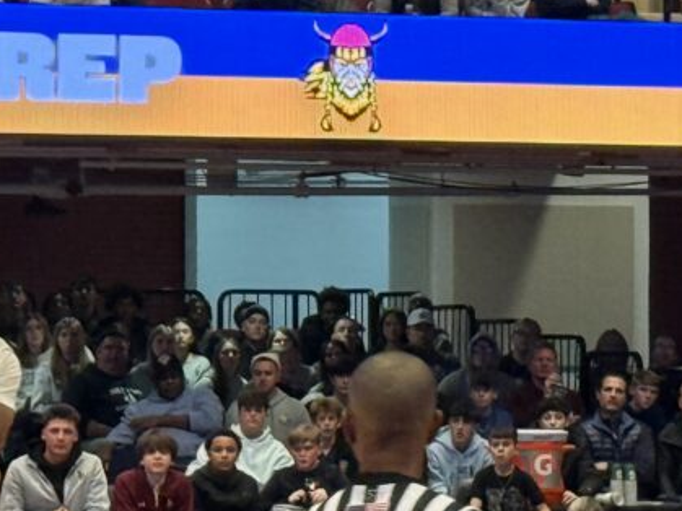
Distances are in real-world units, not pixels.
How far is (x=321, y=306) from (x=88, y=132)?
3.47m

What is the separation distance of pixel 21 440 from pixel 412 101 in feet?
11.1

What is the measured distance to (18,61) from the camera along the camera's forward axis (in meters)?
18.0

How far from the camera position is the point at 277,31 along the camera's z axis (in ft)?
60.4

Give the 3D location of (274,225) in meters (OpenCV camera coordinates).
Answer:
(-0.62, -0.28, 26.50)

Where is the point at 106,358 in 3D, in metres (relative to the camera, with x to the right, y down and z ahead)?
(-1.56, 0.69, 19.06)

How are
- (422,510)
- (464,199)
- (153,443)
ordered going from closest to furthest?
1. (422,510)
2. (153,443)
3. (464,199)

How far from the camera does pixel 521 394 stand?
19924mm

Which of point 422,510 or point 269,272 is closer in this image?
point 422,510

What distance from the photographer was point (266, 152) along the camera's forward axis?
1916cm

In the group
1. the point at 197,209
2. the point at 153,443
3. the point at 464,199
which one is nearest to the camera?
the point at 153,443

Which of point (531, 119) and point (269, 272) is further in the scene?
point (269, 272)

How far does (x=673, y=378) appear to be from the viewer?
21.2 metres

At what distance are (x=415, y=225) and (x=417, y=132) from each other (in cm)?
382

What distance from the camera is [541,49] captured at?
19.0 metres

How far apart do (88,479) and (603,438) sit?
3.54m

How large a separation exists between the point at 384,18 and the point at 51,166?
337 cm

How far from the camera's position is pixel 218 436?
57.5 feet

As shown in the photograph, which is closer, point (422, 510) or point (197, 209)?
point (422, 510)

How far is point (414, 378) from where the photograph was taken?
18.8ft

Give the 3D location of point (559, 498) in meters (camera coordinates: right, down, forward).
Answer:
(1.36, 1.51, 17.77)

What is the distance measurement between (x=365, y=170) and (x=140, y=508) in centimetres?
412

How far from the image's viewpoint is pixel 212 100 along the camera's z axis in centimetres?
1841
